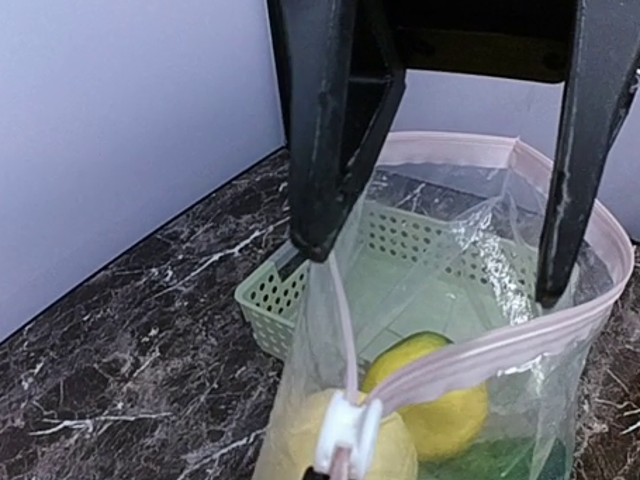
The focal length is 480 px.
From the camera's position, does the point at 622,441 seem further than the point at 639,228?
No

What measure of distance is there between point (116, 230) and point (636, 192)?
31.20 inches

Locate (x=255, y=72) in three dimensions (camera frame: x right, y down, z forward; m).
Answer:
(-0.118, -0.303, 0.836)

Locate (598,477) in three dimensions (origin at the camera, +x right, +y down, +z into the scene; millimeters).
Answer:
(243, 210, 340)

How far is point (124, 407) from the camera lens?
1.513 ft

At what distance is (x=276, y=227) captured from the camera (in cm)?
69.9

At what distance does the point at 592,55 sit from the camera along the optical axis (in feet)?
0.23

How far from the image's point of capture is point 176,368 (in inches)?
19.77

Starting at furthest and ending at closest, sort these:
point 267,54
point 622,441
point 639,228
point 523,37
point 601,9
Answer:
1. point 267,54
2. point 639,228
3. point 622,441
4. point 523,37
5. point 601,9

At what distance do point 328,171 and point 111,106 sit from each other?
63.6cm

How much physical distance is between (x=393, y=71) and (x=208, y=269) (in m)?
0.54

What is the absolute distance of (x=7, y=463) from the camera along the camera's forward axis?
39.9cm

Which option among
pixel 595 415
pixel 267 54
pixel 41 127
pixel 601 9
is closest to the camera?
pixel 601 9

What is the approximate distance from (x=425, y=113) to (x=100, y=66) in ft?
1.68

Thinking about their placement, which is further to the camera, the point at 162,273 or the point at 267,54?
the point at 267,54

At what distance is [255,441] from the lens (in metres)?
0.42

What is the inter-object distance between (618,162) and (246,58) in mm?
638

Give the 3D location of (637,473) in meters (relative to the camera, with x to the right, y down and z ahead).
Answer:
(0.283, 0.211, 0.332)

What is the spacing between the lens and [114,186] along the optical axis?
0.67m

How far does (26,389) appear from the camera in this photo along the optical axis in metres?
0.48

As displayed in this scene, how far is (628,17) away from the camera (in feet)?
0.22

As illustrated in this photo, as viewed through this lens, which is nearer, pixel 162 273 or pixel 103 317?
pixel 103 317

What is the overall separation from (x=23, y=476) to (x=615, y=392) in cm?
60.4
